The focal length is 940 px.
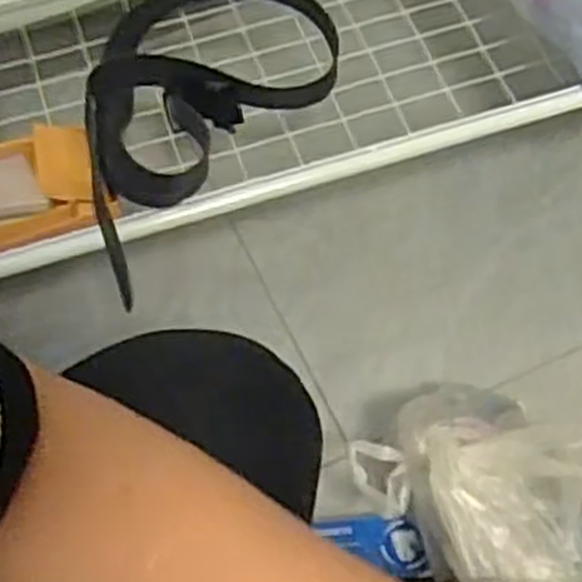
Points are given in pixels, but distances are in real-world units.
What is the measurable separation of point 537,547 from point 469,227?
40.8 centimetres

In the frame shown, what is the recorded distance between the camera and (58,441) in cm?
36.1

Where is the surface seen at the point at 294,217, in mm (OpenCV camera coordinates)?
(4, -78, 1015)

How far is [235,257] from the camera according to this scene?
981 mm

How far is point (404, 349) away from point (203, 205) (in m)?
0.332

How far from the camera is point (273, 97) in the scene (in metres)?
0.859

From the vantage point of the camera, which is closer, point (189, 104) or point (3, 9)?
point (189, 104)

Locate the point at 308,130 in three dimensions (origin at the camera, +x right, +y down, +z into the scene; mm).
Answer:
(16, -146, 873)

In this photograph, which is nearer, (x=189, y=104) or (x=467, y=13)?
(x=189, y=104)

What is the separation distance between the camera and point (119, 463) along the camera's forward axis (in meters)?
0.361

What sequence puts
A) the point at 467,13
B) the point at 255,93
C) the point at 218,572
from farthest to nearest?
the point at 467,13 → the point at 255,93 → the point at 218,572

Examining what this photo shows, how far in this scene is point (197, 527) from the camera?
34.5 centimetres

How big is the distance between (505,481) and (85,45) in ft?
1.978

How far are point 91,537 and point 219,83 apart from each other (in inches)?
22.55

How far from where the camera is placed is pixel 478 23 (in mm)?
917

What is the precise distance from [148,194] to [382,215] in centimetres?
31.0

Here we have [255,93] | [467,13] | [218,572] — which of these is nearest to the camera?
[218,572]

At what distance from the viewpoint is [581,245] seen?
0.933 meters

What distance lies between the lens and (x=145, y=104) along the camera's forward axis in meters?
0.880

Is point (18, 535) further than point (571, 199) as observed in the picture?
No

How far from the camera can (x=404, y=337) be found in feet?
3.294

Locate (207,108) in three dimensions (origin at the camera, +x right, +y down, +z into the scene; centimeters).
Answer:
(-7.5, -16.4, 85.7)

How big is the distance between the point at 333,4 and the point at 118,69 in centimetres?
23.3
